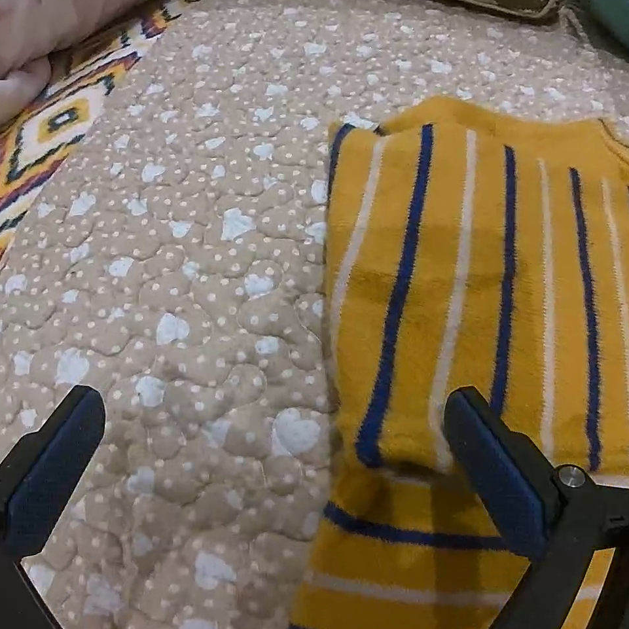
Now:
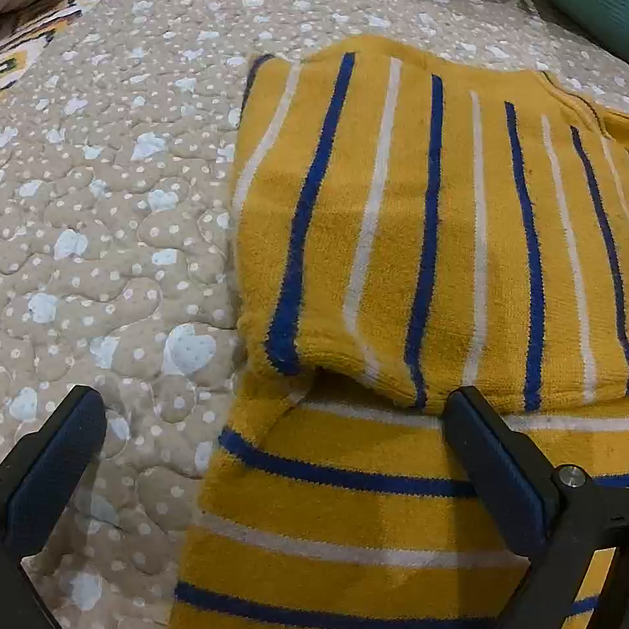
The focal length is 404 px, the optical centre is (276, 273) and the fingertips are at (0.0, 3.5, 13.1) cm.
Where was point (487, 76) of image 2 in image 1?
[551, 133]
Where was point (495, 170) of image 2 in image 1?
[562, 248]
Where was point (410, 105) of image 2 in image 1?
[487, 186]
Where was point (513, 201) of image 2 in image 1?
[577, 280]
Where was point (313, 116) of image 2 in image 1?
[398, 204]
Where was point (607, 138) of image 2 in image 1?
out of view
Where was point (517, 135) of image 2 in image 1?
[581, 206]
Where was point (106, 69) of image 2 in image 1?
[177, 128]
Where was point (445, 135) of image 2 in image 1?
[518, 215]
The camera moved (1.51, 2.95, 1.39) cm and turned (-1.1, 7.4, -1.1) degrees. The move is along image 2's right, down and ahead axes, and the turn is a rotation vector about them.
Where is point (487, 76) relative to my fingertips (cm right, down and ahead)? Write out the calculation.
Same point in image 1: (551, 133)
Lens distortion: too large to triangulate
Depth: about 18.5 cm
Right of the camera: about 11.9 cm
Down from the camera: about -11.1 cm
Offset = (right, down, depth) - fingertips = (11.9, -11.1, 18.5) - (0.0, 3.5, 13.1) = (11.9, -14.6, 5.4) cm
Would the fingertips close on that exact spot? no
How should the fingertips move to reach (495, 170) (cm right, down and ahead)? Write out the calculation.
Same point in image 1: (562, 248)
Lens distortion: too large to triangulate
Depth: about 13.9 cm
Right of the camera: about 8.6 cm
Down from the camera: about -4.1 cm
Offset = (right, down, depth) - fingertips = (8.6, -4.1, 13.9) - (0.0, 3.5, 13.1) = (8.6, -7.6, 0.8) cm
Would the fingertips close on that exact spot? no
